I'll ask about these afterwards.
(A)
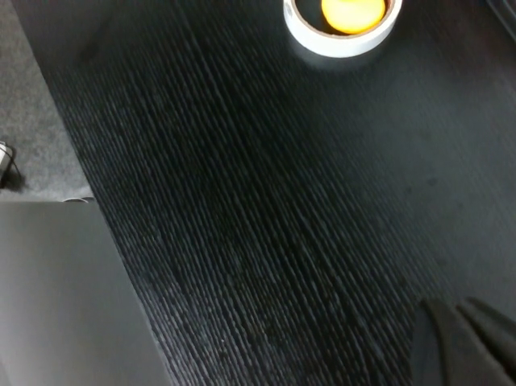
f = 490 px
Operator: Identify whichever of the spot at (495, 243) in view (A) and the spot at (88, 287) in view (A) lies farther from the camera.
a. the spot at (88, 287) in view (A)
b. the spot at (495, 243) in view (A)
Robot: a
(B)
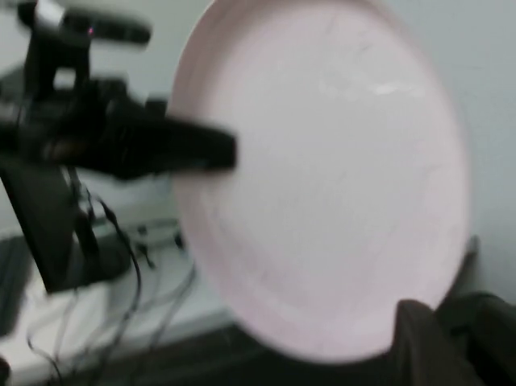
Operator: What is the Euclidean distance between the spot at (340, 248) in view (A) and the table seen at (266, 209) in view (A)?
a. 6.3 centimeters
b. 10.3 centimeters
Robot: a
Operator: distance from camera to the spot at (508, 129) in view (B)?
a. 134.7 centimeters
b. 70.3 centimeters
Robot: b
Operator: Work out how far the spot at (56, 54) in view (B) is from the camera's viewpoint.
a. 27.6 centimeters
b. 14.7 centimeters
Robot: a
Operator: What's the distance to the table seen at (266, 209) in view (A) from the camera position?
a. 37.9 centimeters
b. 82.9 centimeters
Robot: a
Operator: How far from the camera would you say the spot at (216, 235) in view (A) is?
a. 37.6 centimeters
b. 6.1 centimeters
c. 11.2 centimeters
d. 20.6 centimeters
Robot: a
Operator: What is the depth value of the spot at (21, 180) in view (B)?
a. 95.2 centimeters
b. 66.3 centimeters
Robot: b
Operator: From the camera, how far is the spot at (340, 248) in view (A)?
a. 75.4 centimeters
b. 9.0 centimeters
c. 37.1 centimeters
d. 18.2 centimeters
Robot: c
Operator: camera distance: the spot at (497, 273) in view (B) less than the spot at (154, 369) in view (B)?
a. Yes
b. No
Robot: b
